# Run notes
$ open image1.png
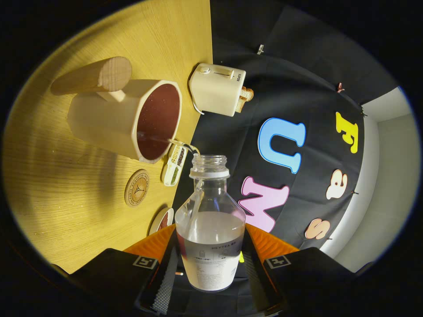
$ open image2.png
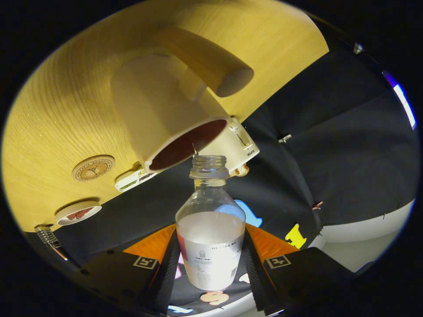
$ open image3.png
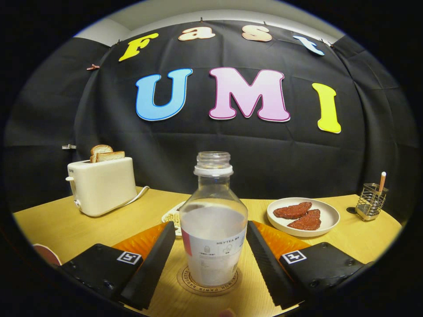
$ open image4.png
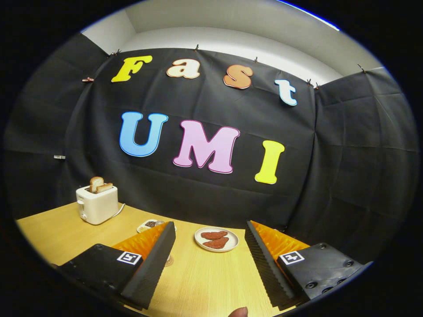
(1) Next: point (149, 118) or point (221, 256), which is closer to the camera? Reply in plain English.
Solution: Looks like point (221, 256).
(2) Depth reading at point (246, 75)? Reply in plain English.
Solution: Approximately 84.4 centimeters.
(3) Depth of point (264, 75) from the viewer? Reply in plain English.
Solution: That's 84.9 centimeters.
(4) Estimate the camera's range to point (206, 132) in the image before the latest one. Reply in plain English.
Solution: It's about 58.6 centimeters away.
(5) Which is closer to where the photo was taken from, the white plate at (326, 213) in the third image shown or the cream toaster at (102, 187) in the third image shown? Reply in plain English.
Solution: Closer: the white plate
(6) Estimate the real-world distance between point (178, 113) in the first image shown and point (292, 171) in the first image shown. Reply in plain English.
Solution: That's roughly 81.1 centimeters.
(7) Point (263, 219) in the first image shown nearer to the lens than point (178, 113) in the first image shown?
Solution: No
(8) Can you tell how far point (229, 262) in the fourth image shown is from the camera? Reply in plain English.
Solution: Roughly 39.2 centimeters.
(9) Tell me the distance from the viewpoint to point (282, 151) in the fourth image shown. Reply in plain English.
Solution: About 83.5 centimeters from the camera.
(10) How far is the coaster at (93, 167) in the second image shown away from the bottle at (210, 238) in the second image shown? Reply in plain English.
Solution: Just about 25.3 centimeters.
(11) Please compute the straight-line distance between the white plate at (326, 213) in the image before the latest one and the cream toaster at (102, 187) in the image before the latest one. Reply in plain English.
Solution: Best guess: 61.5 centimeters.
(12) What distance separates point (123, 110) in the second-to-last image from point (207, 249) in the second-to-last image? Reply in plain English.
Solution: My estimate is 84.1 centimeters.
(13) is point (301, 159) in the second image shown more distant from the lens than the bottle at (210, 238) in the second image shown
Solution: Yes
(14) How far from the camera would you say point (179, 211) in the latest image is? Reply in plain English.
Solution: Approximately 80.3 centimeters.
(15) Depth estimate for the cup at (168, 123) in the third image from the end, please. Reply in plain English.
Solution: 8.3 centimeters.
